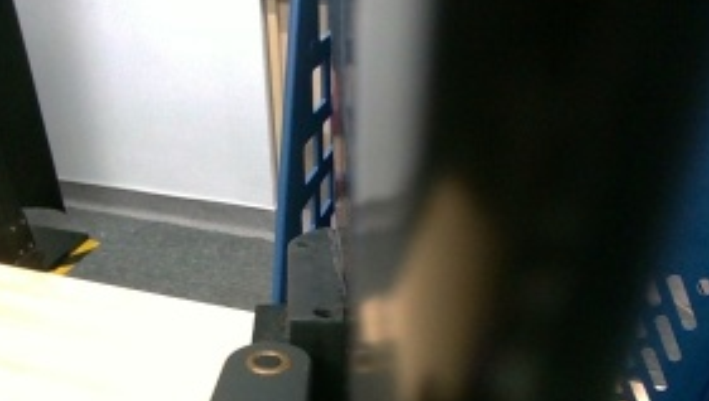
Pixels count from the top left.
Operator: Does the spot at 109,6 lie farther from the camera than the spot at 137,389? (yes/no)
Robot: yes
Operator: Let me know the depth of the spot at 223,112. A rough figure will do.
Robot: I'd say 5 feet.
Operator: Is it the spot at 667,268 or the spot at 223,79 that's farther from the camera?
Robot: The spot at 223,79 is farther.
Operator: How far does the spot at 142,104 lie from the point of view of this shot? A rough figure will do.
Robot: It's about 5 feet away.
Operator: Estimate how far the spot at 34,31 lies from the spot at 137,389 in the physical scene. A rough figure will do.
Robot: Approximately 5 feet.
